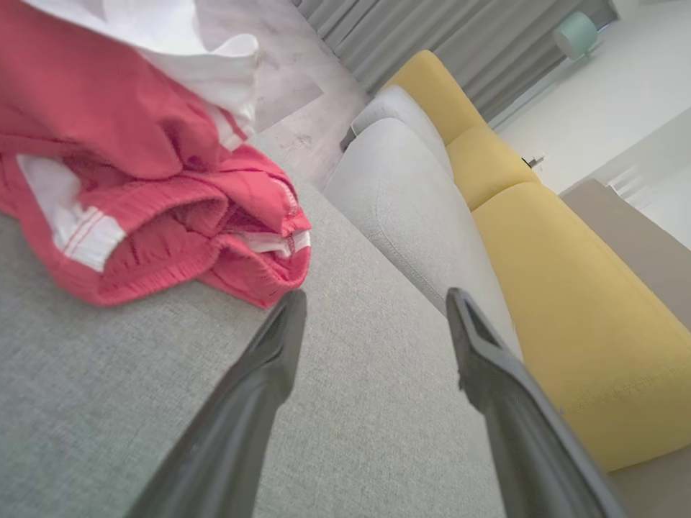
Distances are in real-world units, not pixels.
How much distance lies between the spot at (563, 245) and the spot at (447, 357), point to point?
90.0 centimeters
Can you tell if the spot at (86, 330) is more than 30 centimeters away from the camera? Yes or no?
no
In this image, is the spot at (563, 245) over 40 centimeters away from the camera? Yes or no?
yes
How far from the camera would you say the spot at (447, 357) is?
37.6 centimeters
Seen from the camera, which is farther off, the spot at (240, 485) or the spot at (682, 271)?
the spot at (682, 271)
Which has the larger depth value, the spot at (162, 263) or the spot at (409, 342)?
the spot at (409, 342)
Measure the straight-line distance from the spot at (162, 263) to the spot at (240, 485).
14.8 centimeters
